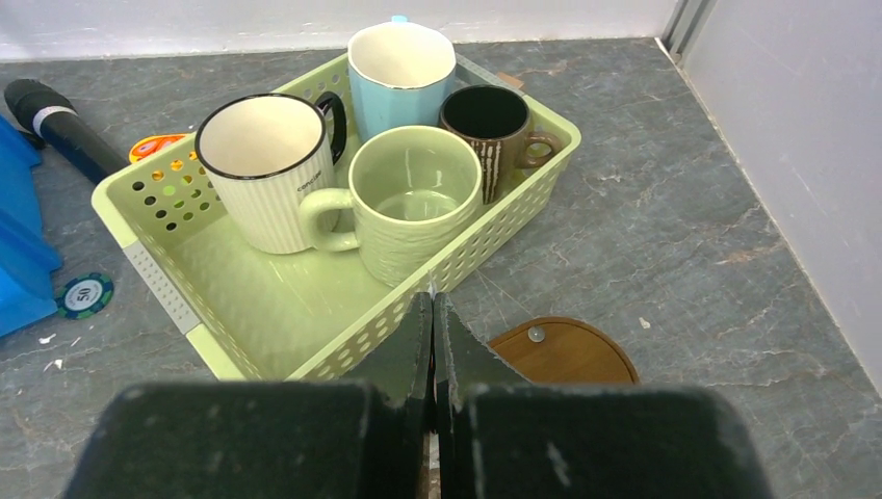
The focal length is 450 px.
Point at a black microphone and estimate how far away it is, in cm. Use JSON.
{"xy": [44, 111], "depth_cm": 40.7}
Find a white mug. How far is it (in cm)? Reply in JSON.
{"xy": [267, 153], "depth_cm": 34.4}
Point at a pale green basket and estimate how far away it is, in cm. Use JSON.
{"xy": [283, 317], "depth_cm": 33.9}
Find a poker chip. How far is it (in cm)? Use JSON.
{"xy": [83, 296], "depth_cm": 34.7}
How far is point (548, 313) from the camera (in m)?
0.347
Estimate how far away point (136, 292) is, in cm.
35.3
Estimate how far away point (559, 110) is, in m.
0.475
